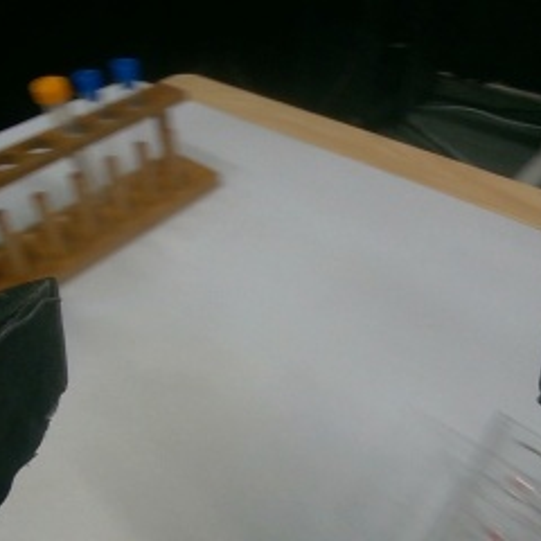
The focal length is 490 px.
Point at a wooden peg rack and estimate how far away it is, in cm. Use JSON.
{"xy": [75, 235], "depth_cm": 39.2}
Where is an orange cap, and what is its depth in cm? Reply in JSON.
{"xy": [50, 91], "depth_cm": 34.2}
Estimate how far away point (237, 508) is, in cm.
24.9
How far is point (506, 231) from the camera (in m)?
0.407
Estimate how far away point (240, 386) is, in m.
0.303
